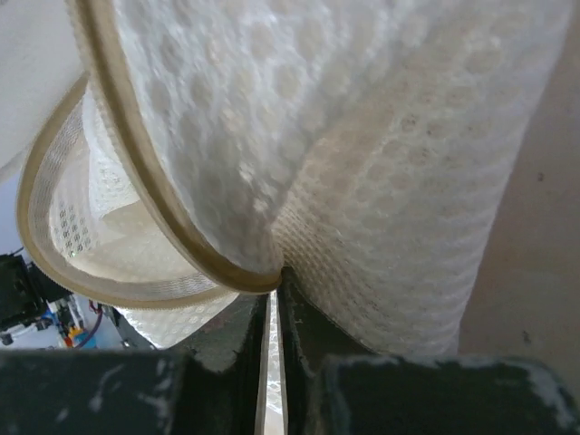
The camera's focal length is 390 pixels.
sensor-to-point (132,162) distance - 11 centimetres
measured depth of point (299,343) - 8 centimetres
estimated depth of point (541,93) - 7 centimetres
